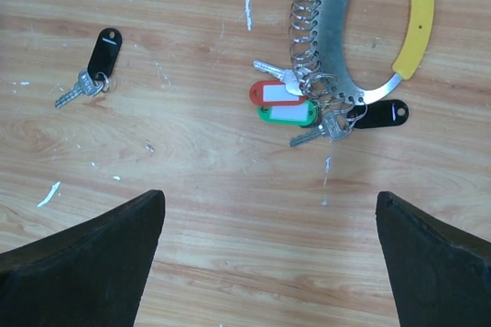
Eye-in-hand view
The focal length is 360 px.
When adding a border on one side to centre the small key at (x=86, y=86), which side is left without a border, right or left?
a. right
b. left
a

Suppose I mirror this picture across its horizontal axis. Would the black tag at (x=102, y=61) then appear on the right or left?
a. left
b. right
a

